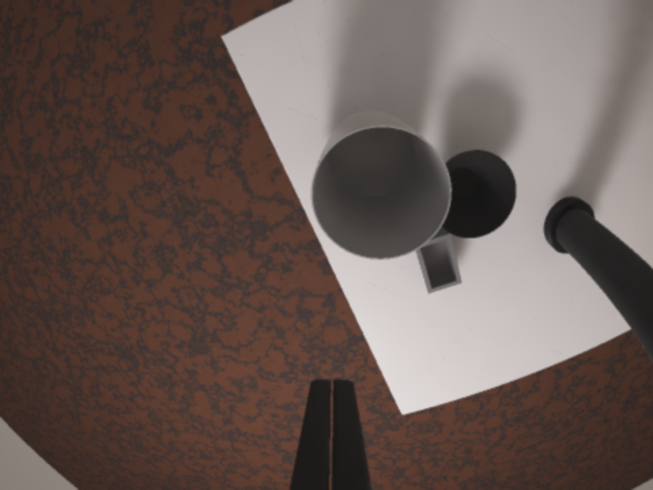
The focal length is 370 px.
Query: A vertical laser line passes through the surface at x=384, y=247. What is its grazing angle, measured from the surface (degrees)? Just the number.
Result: 0
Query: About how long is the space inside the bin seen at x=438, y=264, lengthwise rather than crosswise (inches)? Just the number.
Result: 3
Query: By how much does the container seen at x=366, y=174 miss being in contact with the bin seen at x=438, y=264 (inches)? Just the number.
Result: 3
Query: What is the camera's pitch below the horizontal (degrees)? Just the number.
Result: 64
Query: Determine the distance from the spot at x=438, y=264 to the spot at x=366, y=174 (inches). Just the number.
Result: 7
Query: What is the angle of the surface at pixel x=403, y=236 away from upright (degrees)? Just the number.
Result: 0
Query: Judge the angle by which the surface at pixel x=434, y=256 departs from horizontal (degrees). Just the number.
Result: 0
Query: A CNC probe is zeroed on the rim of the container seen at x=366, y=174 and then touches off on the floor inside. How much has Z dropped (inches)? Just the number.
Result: 7
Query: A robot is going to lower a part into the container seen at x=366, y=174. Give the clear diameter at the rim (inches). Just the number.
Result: 5
